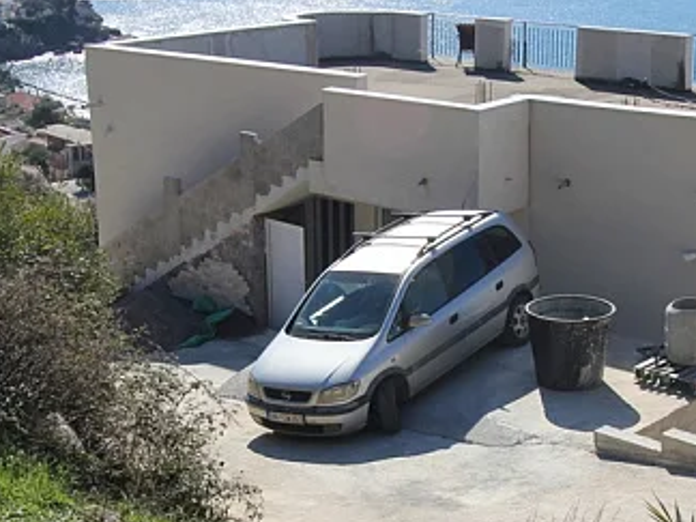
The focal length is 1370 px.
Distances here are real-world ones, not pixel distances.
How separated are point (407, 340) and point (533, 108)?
487 centimetres

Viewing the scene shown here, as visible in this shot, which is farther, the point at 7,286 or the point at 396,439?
the point at 396,439

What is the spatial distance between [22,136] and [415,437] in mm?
22955

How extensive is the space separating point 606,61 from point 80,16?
2833cm

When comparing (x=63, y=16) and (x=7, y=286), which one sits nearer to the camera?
(x=7, y=286)

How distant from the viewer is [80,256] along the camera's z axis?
1376cm

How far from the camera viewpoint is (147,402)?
10.5 m

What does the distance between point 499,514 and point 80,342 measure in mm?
3807

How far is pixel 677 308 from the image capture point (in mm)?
15381

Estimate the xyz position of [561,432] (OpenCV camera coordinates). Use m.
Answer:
(2.18, 1.76, 13.83)

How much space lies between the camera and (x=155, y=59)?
2229 cm

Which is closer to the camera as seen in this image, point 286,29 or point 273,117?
point 273,117

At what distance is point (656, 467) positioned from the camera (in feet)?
42.0

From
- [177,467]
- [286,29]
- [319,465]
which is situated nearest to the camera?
[177,467]

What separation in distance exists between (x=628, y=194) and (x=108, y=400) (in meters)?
8.80

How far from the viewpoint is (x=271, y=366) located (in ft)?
47.1

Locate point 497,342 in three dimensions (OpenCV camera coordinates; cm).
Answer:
(179, 98, 1633)

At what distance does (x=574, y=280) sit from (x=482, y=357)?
8.40ft

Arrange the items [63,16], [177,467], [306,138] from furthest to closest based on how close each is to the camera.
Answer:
[63,16]
[306,138]
[177,467]

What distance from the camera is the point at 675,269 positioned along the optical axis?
16983 millimetres

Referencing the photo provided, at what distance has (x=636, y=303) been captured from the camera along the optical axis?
17.4m

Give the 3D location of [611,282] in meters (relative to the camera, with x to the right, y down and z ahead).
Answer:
(3.43, 0.28, 17.65)

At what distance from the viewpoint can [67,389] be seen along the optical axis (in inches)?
415
